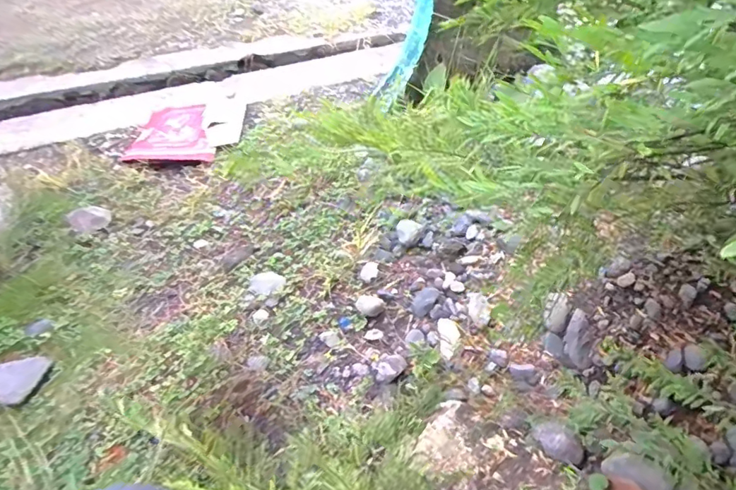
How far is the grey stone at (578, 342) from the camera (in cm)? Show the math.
Edge pixels: (580, 308), (577, 368)
True size ≈ 9.1 cm
Size in pixels = √((580 − 577)² + (368 − 308)²) = 60 px
Focal length ≈ 510 px
Distance = focal length × true size ÷ size in pixels = 510 × 9.1 ÷ 60 = 77.3 cm
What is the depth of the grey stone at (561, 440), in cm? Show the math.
Edge pixels: (535, 424), (582, 462)
True size ≈ 8.1 cm
Size in pixels = √((582 − 535)² + (462 − 424)²) = 60 px
Distance = focal length × true size ÷ size in pixels = 510 × 8.1 ÷ 60 = 68.8 cm
